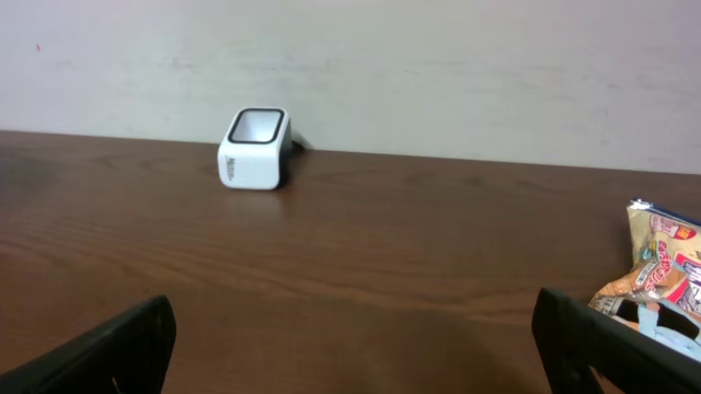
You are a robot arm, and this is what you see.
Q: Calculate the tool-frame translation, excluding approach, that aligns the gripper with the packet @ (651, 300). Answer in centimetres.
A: right 23.5 centimetres, down 11.7 centimetres
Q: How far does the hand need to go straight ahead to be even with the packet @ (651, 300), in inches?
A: approx. 5.7 inches
